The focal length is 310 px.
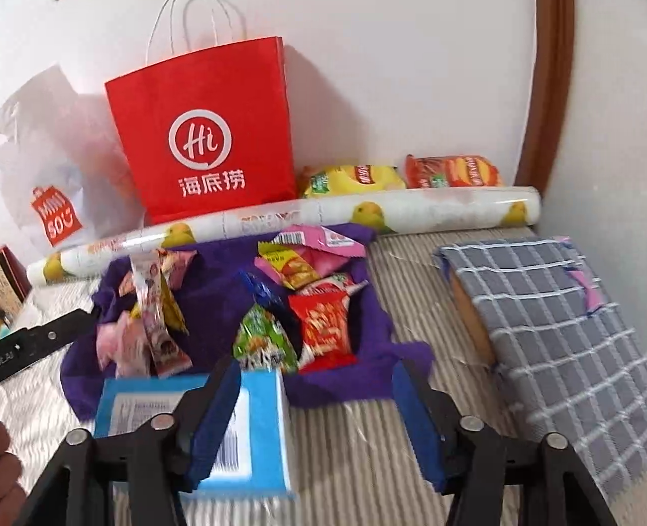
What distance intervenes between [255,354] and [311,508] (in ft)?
0.45

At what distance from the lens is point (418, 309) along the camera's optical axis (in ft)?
1.07

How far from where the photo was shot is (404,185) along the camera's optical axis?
0.47 metres

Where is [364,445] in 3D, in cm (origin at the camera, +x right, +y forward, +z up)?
(3.4, 21.5, -14.5)

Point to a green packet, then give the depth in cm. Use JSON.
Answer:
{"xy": [260, 337], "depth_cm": 25.2}

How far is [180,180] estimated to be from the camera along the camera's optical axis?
15.11 inches

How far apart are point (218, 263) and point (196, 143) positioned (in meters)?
0.16

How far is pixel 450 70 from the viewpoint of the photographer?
0.41 meters

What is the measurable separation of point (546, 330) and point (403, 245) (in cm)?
21.8

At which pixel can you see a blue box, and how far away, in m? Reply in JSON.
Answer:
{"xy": [130, 408], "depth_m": 0.181}

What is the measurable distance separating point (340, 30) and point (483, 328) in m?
0.44

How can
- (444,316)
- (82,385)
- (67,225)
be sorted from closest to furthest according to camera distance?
(82,385) < (444,316) < (67,225)

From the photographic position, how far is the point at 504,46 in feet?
1.23

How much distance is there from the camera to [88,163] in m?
0.33

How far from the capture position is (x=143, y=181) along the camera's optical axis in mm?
375

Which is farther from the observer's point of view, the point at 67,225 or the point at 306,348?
the point at 67,225

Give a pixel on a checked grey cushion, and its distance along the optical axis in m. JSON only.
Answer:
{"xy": [552, 322], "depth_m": 0.262}

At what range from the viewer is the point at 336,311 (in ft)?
0.90

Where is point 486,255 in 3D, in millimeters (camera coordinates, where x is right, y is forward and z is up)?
(195, 335, 11)
